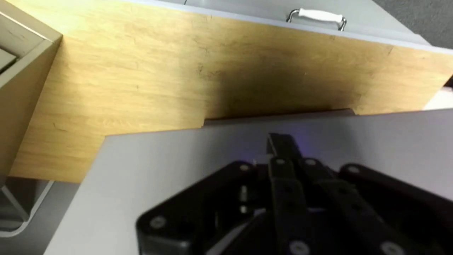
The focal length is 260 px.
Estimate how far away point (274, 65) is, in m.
0.570
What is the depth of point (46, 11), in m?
0.495
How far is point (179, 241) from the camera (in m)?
0.086
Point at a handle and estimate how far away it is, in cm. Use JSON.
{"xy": [320, 15], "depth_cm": 62.6}
